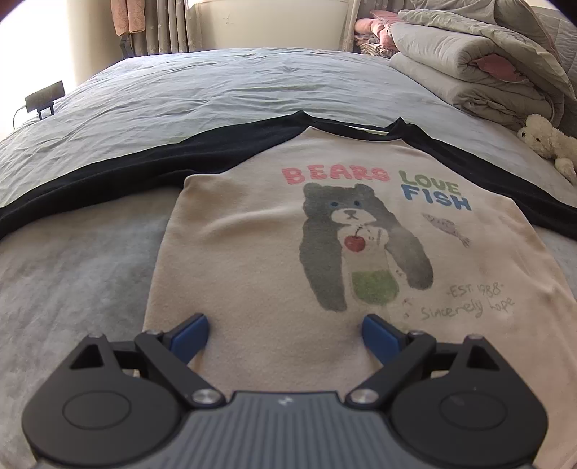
How far back from the cream shirt at (252, 252) is the grey bed sheet at (180, 90) along the optical axis?
Answer:
about 31.7 cm
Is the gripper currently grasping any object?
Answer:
No, the gripper's jaws are open and nothing is held between them.
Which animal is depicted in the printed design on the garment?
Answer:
The printed design depicts a bear.
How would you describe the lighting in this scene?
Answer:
Soft and fairly bright
